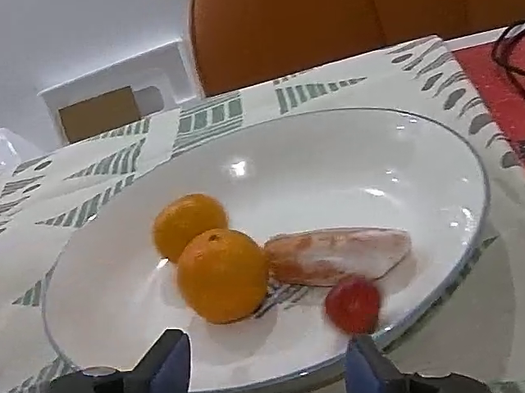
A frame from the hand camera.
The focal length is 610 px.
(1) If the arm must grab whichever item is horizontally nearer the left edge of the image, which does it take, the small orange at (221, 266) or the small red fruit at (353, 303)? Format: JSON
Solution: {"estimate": "the small orange"}
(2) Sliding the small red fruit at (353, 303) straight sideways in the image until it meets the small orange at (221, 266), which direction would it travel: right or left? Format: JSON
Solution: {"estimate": "left"}
